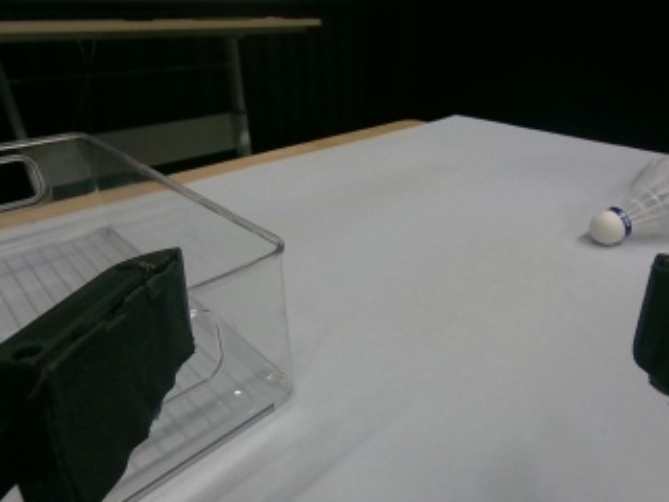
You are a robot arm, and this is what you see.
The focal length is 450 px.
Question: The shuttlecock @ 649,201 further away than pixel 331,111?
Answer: no

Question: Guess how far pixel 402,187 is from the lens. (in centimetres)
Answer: approx. 45.3 centimetres

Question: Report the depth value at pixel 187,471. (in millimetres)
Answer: approx. 184 millimetres

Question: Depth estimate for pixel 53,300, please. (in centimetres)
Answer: approx. 29.3 centimetres

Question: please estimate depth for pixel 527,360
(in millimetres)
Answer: approx. 231 millimetres

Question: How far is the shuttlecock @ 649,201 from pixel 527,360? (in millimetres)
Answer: approx. 197 millimetres

